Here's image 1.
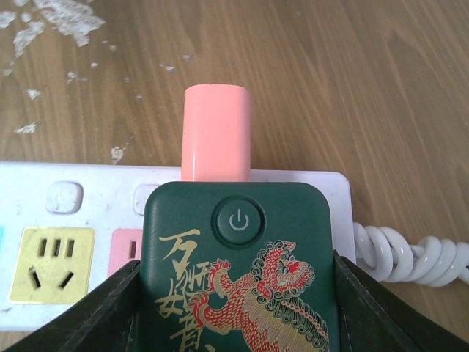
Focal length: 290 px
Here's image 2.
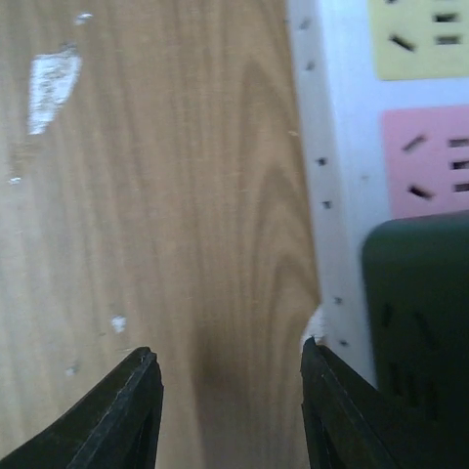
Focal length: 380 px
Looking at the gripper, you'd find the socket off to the right in this shot.
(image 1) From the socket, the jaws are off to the right as seen in the photo.
